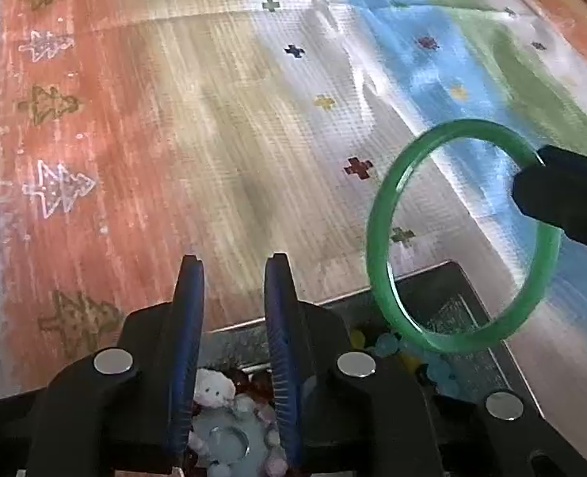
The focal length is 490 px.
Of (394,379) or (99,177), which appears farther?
(99,177)

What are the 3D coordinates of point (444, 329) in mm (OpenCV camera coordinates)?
(71, 44, 220)

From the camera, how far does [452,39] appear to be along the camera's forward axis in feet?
1.437

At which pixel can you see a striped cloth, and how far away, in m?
(65,74), 0.299 m

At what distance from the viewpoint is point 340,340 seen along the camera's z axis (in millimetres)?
93

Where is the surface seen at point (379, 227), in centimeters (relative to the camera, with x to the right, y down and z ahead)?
(2.4, -0.3, 13.6)

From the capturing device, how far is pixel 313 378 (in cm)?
8.2

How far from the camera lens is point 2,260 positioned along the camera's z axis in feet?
0.735

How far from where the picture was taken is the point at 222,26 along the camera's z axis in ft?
1.174

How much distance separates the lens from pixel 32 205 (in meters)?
0.245

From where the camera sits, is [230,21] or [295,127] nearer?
[295,127]

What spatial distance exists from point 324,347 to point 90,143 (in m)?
0.241

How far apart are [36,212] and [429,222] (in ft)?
0.785

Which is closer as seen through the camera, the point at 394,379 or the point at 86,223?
the point at 394,379

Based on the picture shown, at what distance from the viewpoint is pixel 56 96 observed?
288mm

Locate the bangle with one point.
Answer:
[383,249]

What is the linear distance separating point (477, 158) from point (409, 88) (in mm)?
82

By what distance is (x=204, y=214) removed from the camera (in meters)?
0.275

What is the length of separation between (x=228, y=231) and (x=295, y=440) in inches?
8.10
